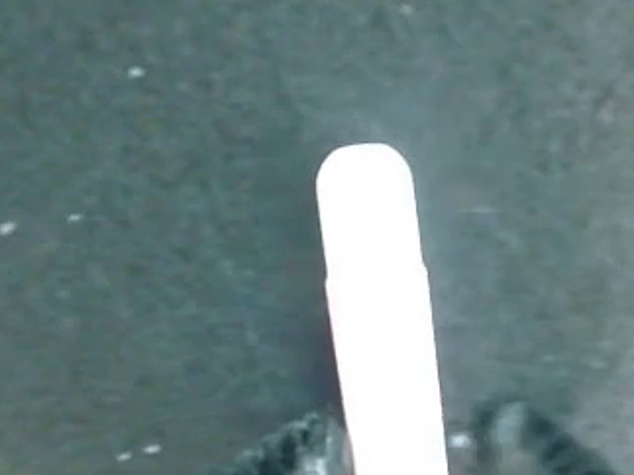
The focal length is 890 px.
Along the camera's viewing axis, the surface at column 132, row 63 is 0.13 metres out.
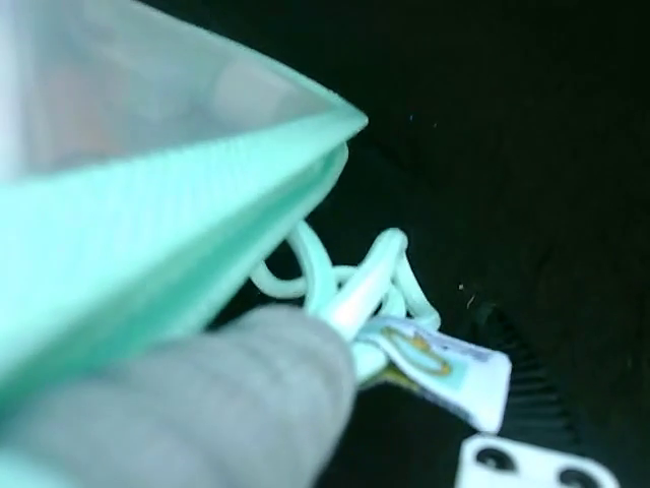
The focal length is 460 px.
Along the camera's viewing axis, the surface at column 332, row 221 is 0.20 metres out.
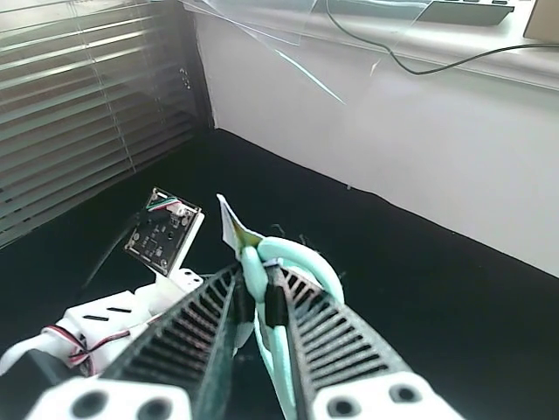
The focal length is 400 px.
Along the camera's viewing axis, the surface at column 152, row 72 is 0.72 metres out.
